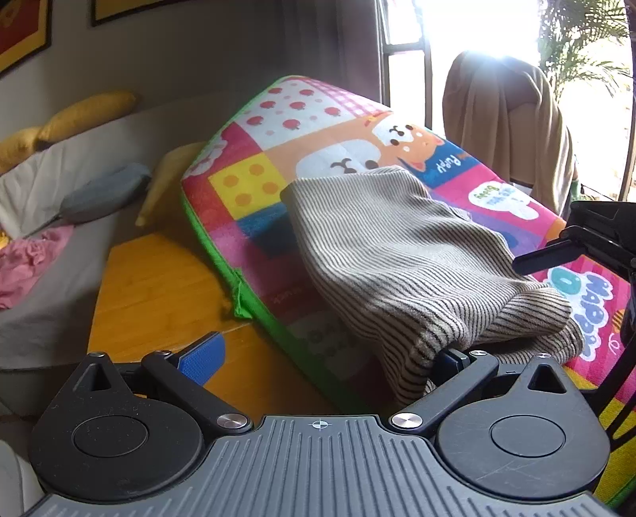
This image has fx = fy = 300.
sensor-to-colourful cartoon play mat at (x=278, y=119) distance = 0.480 m
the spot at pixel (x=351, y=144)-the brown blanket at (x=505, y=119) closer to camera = the spot at pixel (x=351, y=144)
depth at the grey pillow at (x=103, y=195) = 0.659 m
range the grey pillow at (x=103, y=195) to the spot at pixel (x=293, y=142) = 0.589 m
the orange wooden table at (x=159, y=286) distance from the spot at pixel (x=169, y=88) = 1.116 m
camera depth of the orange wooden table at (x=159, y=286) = 0.299 m
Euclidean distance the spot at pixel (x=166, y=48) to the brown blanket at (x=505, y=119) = 1.389 m
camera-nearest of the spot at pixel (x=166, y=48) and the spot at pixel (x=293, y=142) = the spot at pixel (x=293, y=142)
